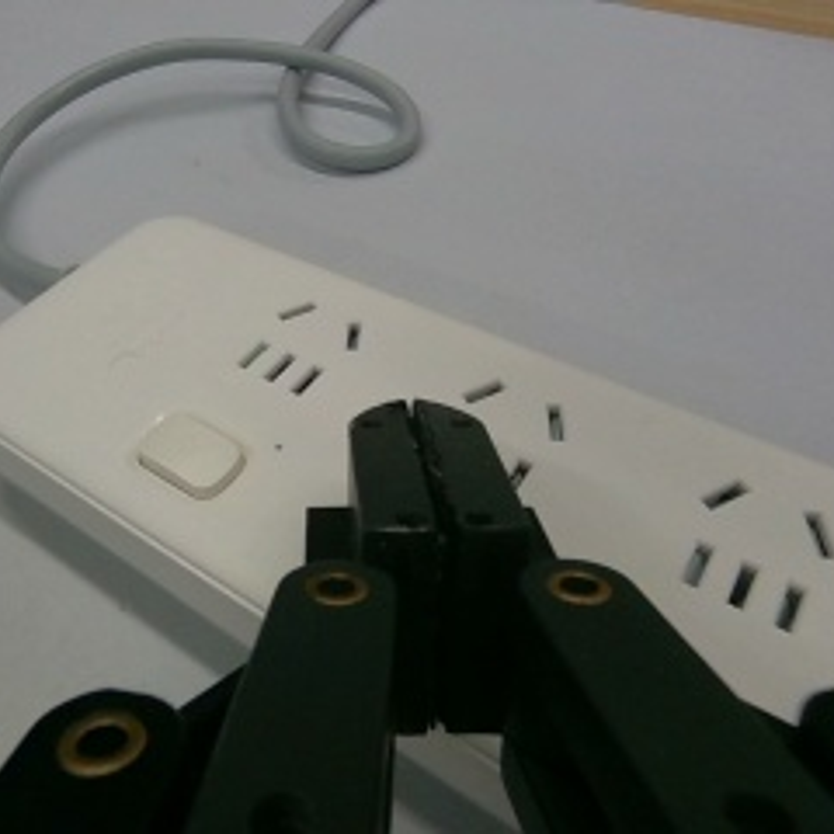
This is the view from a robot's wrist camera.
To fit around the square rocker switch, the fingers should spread 1.2 cm.
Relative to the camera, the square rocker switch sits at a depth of 12.6 cm.
